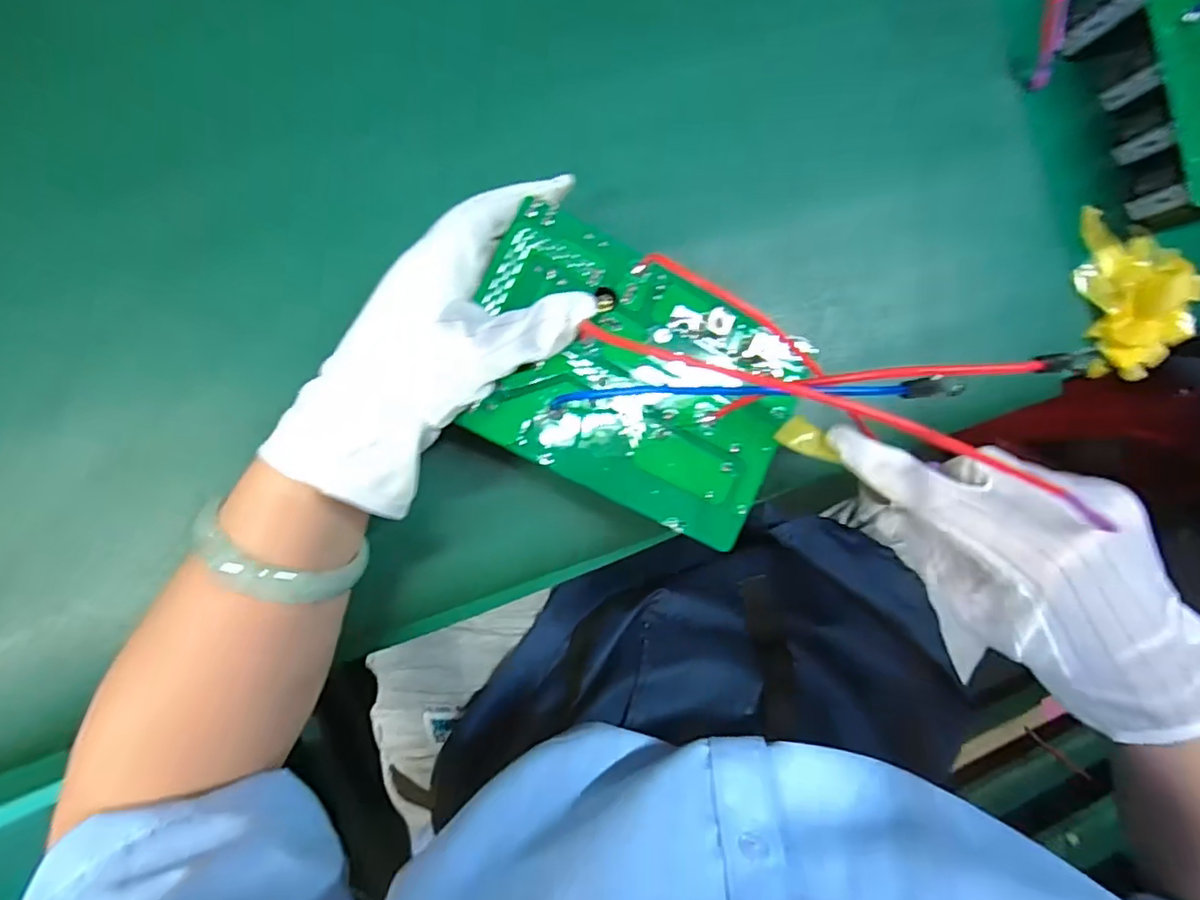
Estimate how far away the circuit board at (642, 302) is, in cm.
27.4
